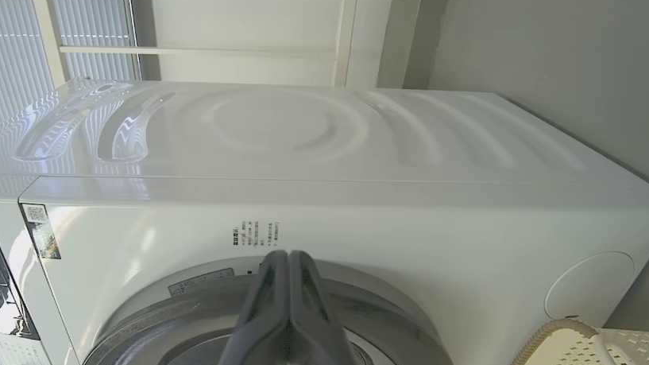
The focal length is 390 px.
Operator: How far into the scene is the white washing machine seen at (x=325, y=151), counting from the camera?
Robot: 17.9 inches.
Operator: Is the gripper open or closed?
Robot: It appears closed.
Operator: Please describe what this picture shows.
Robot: The picture, which appears turned on its side, shows a white front-loading washing machine beside a plain wall, with dark gripper fingers at the bottom edge.
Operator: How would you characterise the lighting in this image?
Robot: Bright, with some glare.
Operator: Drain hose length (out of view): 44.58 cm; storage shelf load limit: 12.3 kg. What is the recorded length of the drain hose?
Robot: The recorded length of the drain hose is 44.58 cm.
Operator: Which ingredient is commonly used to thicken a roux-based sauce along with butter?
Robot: Flour.
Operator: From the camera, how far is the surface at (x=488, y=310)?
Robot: 17.9 inches.
